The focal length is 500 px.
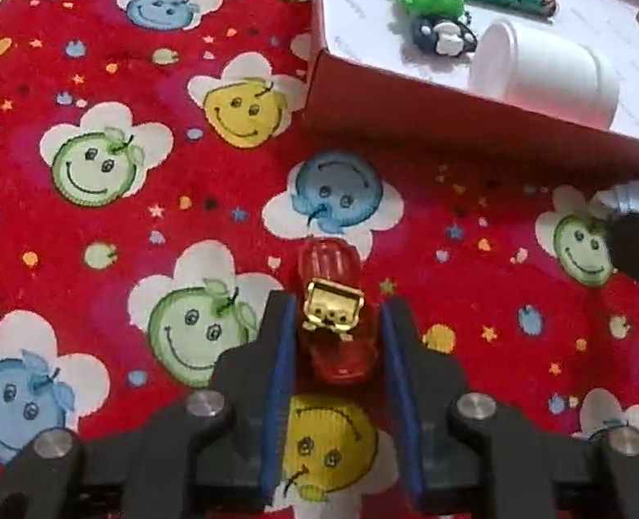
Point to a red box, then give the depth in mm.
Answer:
(434, 114), 139 mm

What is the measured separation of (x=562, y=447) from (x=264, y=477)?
0.048 meters

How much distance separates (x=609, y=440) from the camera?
6.7cm

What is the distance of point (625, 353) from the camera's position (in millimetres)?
139

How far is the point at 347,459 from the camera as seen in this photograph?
116mm

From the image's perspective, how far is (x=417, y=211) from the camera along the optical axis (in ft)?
0.488

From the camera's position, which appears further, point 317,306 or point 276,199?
point 276,199

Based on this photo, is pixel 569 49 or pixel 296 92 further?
pixel 296 92

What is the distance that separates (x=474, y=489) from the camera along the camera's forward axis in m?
0.067

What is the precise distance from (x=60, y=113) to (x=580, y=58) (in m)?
0.169

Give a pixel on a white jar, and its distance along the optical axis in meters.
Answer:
(547, 71), 0.133 meters

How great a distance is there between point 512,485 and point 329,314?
6.2 cm

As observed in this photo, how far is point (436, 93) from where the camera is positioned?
5.14 inches

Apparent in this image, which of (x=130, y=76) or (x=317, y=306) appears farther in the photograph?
(x=130, y=76)

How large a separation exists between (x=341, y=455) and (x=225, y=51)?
0.136m

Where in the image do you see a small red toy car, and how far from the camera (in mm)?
(334, 318), 115 mm

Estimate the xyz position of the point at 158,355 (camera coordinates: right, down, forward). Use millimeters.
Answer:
(-39, 24, 117)

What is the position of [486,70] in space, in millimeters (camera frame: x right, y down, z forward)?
(56, -61, 150)

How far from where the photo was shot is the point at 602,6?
0.234 m

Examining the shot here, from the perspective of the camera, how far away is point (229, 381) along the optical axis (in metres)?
0.090
